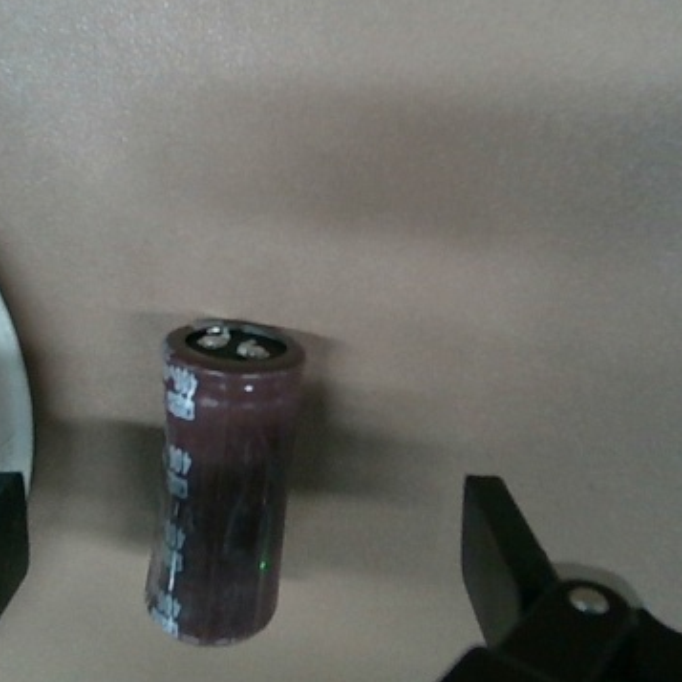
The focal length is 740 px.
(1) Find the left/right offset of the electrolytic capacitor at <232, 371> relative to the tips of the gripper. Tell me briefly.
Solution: Roughly 0.1 cm to the left.
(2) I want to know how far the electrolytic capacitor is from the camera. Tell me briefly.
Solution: 14.3 cm or so.
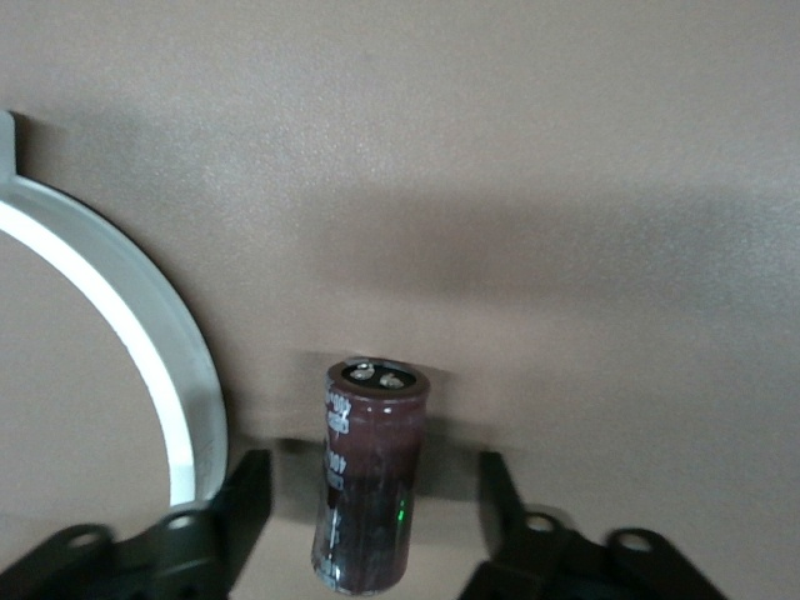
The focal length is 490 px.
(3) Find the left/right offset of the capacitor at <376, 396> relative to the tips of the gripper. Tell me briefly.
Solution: Roughly 0.3 cm to the right.
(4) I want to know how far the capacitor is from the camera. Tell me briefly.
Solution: 12.6 cm or so.
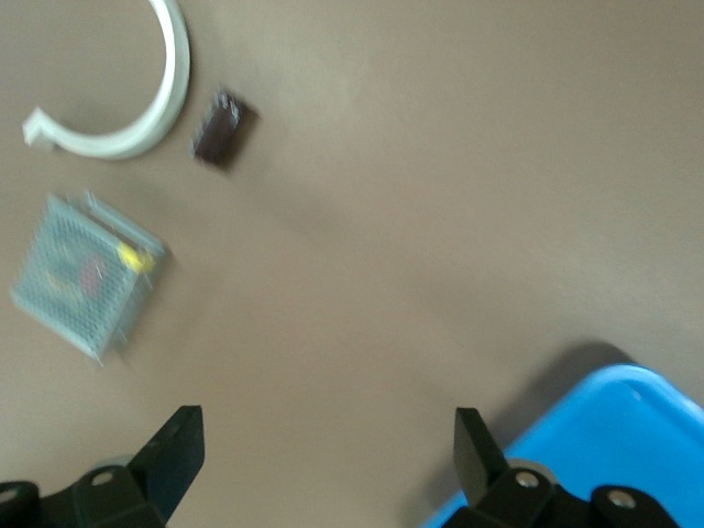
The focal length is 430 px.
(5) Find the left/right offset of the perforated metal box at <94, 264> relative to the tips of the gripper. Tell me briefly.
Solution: Roughly 22.4 cm to the left.
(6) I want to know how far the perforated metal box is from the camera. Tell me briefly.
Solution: 37.8 cm or so.
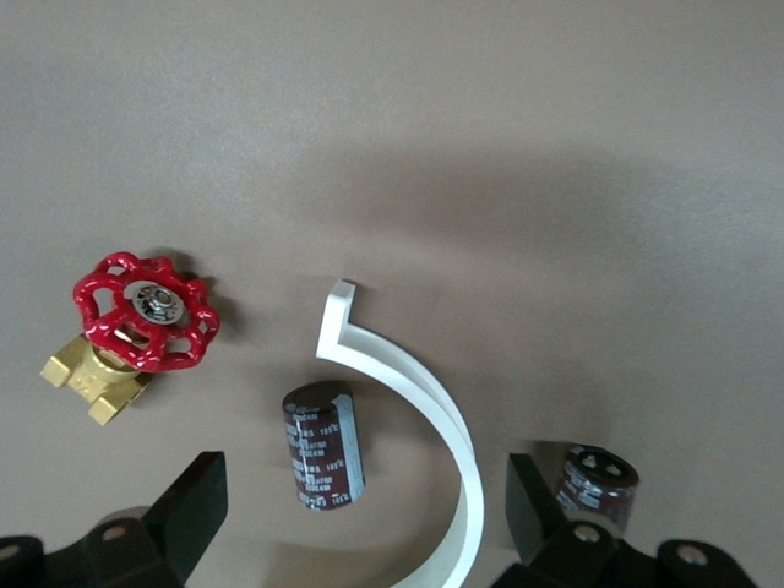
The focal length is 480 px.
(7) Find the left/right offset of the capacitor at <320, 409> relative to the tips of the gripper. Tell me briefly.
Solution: Roughly 1.9 cm to the left.
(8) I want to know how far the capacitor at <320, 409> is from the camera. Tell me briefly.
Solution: 18.7 cm or so.
